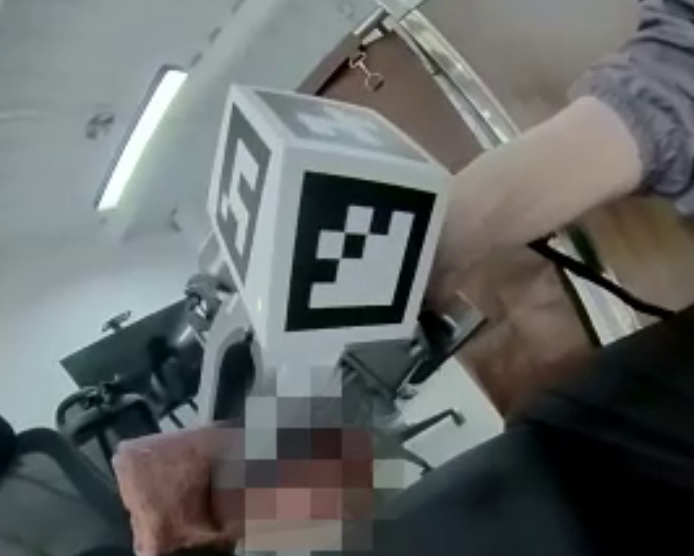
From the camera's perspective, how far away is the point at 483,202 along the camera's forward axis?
0.687 ft

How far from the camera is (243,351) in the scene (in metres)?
0.214

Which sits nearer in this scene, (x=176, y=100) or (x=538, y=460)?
(x=538, y=460)

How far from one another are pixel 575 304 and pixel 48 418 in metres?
3.008

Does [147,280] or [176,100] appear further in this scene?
[147,280]

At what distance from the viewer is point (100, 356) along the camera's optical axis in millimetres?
2639

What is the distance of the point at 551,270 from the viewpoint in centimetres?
66.7

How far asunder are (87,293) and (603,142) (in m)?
3.752

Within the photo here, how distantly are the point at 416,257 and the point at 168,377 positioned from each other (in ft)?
10.566

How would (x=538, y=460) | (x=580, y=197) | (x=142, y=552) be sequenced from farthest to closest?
(x=538, y=460), (x=580, y=197), (x=142, y=552)

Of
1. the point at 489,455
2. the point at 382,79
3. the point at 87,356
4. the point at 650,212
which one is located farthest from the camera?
the point at 87,356

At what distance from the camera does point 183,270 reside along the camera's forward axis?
4.059 m

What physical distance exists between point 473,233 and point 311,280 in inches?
4.44

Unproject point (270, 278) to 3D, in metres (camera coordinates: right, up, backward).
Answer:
(-0.023, 0.000, -0.121)

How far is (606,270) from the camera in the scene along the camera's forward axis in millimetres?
591

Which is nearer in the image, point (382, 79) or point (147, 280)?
point (382, 79)

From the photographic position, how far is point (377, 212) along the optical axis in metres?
0.131

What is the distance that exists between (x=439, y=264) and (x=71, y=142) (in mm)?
3318

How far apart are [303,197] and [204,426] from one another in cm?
15.1

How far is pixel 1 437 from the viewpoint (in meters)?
0.491

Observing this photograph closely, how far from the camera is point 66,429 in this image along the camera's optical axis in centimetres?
110.0

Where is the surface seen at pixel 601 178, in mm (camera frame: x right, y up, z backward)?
(142, 65, -213)

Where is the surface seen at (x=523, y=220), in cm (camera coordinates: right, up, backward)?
(9.4, 3.5, -21.2)
